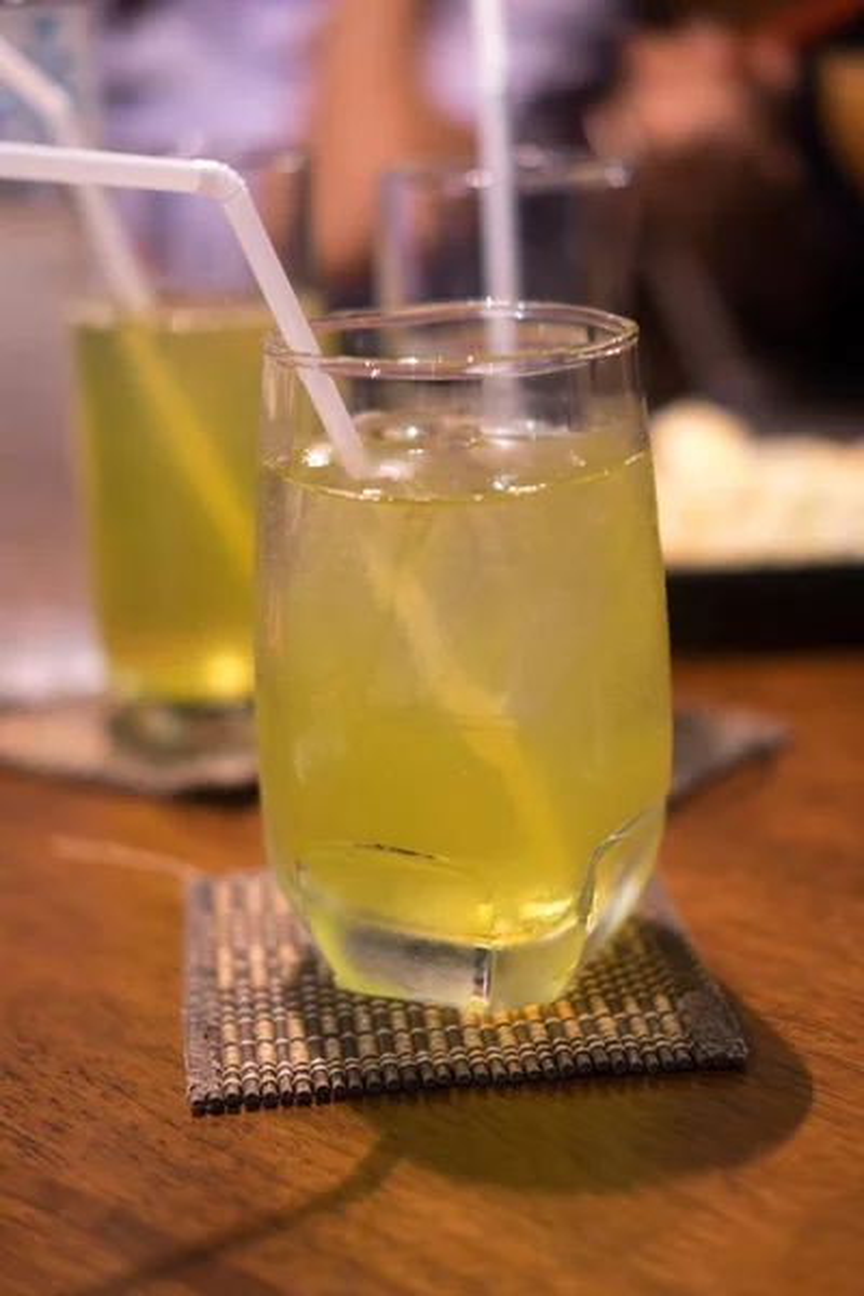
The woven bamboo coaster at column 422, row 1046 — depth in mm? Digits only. 480
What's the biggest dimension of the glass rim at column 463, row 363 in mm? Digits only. 67
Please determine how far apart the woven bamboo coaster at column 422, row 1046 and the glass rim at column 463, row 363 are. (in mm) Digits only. 125
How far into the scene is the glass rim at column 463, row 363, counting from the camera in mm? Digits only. 456
